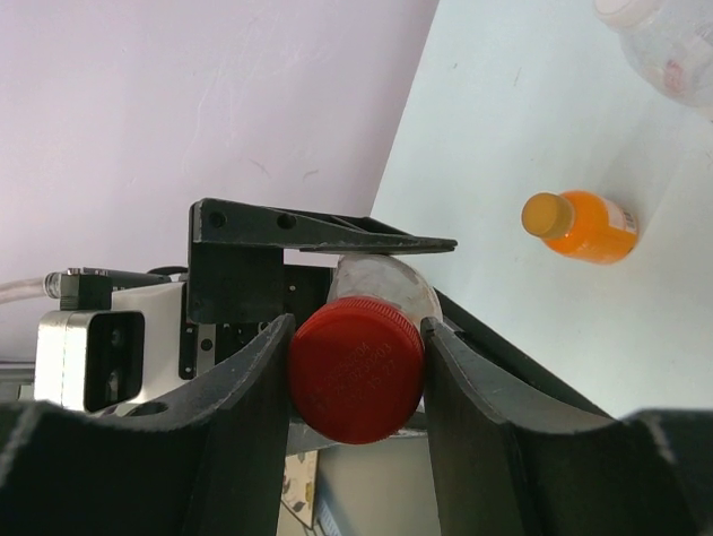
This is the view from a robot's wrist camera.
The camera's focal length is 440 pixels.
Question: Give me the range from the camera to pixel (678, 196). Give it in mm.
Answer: 401 mm.

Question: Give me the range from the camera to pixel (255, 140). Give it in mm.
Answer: 771 mm.

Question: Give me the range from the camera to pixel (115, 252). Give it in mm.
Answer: 733 mm.

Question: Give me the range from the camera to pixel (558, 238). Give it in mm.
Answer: 394 mm.

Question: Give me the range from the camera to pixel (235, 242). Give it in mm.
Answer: 219 mm.

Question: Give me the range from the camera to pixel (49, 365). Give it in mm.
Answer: 184 mm.

